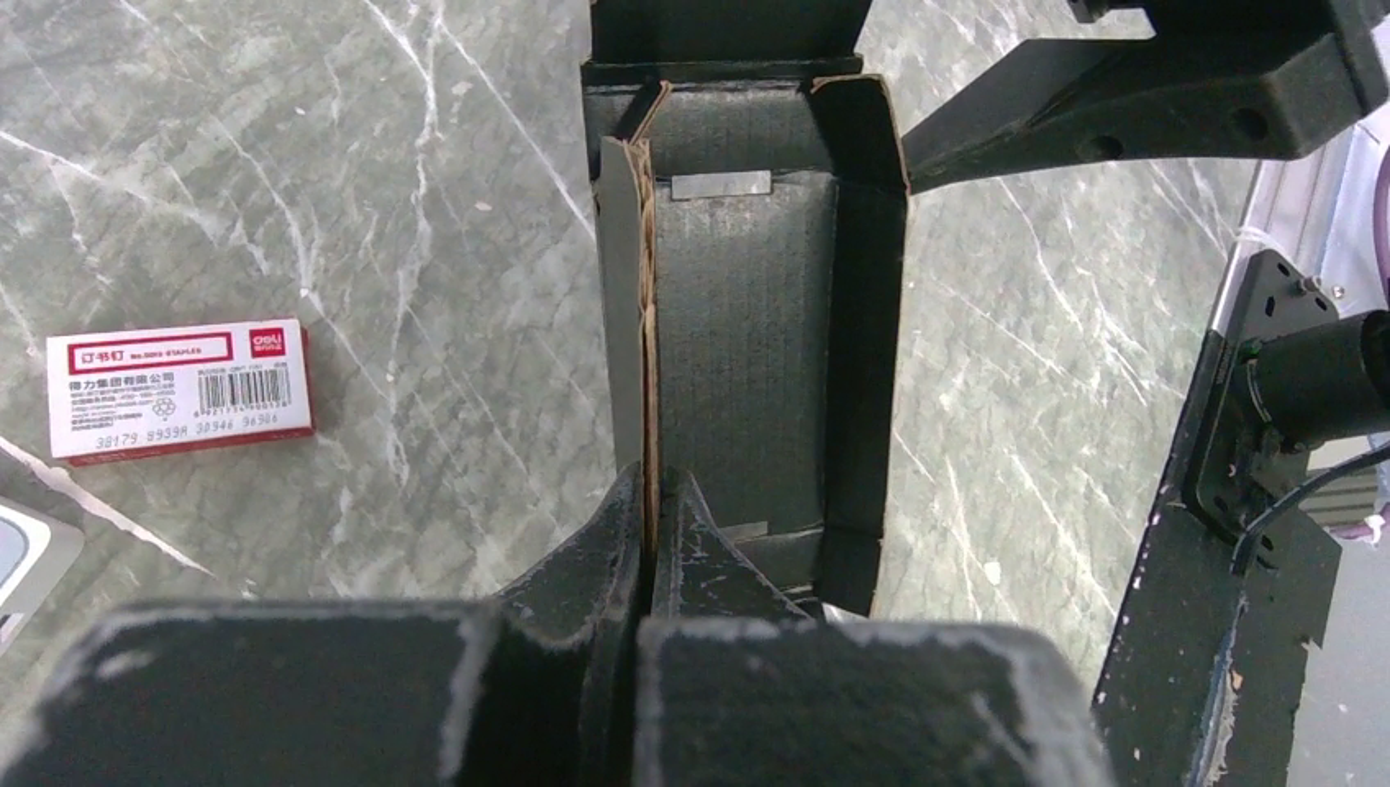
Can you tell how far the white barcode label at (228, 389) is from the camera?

22.5 cm.

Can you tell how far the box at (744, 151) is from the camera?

20.3 cm.

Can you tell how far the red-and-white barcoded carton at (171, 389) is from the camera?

21.9 cm.

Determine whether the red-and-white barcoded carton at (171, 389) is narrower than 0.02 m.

No.

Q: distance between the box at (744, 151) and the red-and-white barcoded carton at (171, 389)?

19.1 cm.

